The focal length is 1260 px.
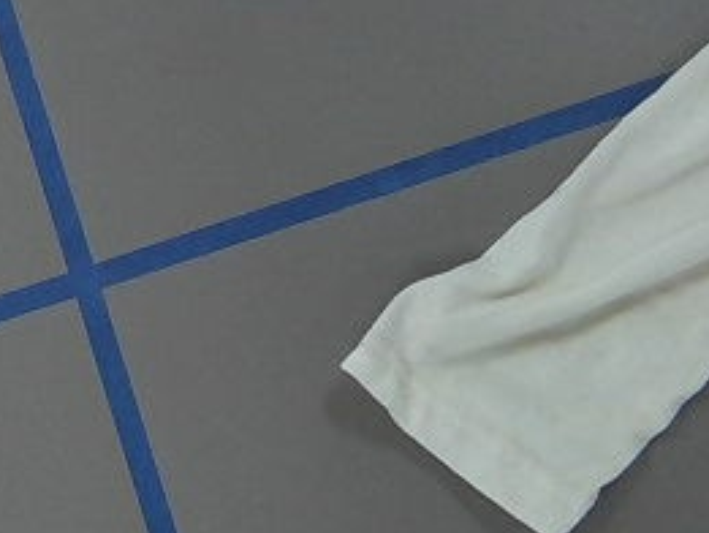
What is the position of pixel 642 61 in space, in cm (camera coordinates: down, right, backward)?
(-7.5, 10.5, -48.5)

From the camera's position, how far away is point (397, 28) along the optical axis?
0.484 metres

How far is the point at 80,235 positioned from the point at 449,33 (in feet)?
0.518

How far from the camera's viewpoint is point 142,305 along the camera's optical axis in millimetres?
464

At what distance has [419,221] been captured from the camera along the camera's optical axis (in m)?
0.473

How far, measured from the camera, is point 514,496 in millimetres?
450

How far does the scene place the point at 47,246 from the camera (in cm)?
46.6

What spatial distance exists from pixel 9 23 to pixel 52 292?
0.107 m

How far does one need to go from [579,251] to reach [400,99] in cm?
8.6

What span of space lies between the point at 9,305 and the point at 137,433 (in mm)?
68

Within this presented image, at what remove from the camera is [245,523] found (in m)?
0.452

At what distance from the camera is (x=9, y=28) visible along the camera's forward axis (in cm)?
47.9

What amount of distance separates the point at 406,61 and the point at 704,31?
0.359ft

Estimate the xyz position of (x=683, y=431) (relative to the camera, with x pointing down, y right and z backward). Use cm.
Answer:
(5.8, 11.5, -46.3)

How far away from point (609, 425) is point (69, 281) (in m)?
0.202

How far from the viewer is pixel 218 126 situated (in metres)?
0.476

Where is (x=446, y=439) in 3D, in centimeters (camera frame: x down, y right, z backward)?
(6.1, 3.2, -45.4)

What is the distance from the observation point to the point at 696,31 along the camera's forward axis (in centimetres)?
48.7
